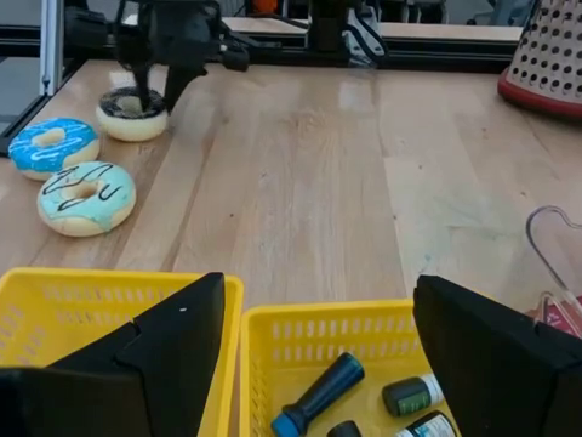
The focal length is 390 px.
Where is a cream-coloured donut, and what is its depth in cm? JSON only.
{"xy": [130, 123], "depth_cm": 42.7}
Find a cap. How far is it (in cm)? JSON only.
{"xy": [281, 420], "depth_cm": 22.2}
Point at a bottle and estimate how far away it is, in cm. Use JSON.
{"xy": [411, 395], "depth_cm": 23.1}
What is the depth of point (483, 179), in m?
0.398
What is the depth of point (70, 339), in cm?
27.4
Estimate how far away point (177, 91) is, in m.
0.425
